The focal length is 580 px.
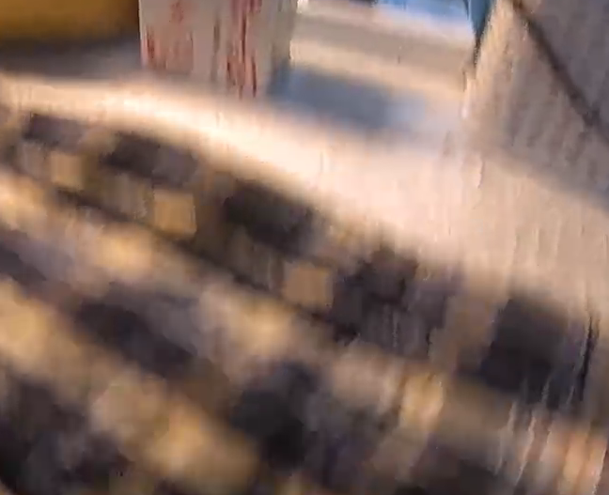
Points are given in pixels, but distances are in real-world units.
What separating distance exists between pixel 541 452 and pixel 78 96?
23.1 cm

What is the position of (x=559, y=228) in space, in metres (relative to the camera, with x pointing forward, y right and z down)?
(0.228, 0.107, -0.013)

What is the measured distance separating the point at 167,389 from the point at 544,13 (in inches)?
8.31

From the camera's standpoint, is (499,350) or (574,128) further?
(574,128)

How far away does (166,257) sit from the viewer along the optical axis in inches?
6.17

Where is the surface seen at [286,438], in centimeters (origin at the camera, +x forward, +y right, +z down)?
(12.2, -0.4, 4.1)

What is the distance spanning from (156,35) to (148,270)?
0.511 feet

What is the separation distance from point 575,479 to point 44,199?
0.559 feet

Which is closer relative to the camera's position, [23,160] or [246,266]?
[246,266]

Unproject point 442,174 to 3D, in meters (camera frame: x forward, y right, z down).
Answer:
(0.239, 0.058, -0.032)

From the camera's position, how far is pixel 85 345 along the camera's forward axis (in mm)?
133

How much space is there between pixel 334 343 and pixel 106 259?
6.6 centimetres

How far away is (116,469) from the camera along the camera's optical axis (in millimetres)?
111

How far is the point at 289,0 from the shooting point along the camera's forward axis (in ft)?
0.81

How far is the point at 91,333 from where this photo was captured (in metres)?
0.14

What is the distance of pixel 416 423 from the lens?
128 mm

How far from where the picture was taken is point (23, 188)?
0.17 meters

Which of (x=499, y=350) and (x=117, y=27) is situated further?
(x=117, y=27)

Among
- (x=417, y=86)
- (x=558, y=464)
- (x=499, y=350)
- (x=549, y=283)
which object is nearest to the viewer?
(x=558, y=464)

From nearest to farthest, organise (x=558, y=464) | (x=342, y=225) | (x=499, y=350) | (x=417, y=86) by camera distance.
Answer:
(x=558, y=464) < (x=499, y=350) < (x=342, y=225) < (x=417, y=86)

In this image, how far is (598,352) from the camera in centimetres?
14.6

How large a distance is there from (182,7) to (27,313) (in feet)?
0.56

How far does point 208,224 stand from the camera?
167 mm
